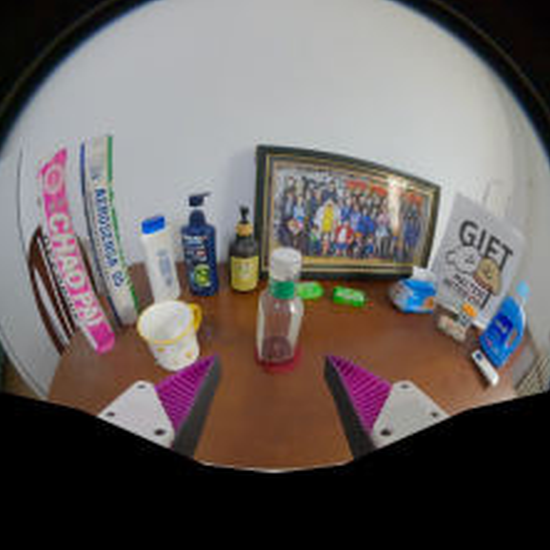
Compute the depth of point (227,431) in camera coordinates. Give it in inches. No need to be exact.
I'd estimate 10 inches.

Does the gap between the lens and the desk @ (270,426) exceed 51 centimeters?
No.

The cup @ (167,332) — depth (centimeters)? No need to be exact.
35 centimeters.

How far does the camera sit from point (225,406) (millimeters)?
Roughly 283 millimeters from the viewpoint.

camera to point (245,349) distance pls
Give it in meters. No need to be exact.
About 0.39 meters.

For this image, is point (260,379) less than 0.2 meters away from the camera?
No.

